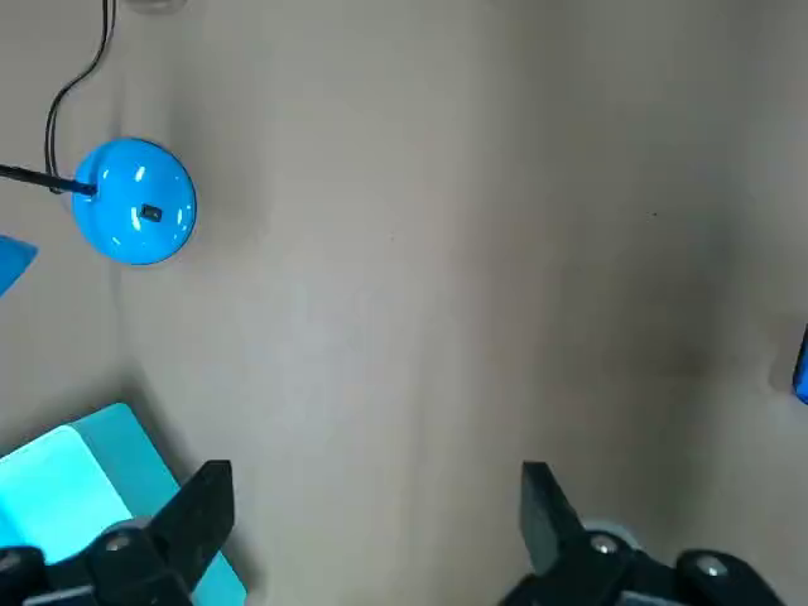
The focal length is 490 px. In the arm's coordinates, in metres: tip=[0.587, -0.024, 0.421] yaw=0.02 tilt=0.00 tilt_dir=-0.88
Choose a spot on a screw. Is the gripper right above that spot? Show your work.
Screw: pixel (601, 543)
Going straight down, the gripper lands at: (404, 306)
Error right in the image ≈ 0.047 m
Error up in the image ≈ 0.012 m (measured parallel to the ground, though from here the point appears below the landing spot)
Image right, in the arm's axes = (cos(yaw), sin(yaw)) = (cos(0.02), sin(0.02)) = (1.000, 0.020)
Image up, in the arm's axes = (-sin(yaw), cos(yaw)) = (-0.020, 1.000)
Move = error right × image right + error up × image up = 0.047 × (1.000, 0.020) + 0.012 × (-0.020, 1.000) = (0.047, 0.013) m
New position = tip + move = (0.587, -0.024) + (0.047, 0.013) = (0.634, -0.011) m
Length of the move = √(0.047² + 0.013²) = 0.049 m
Lined up (within 0.02 m)? 0.049 ≥ 0.02, so no
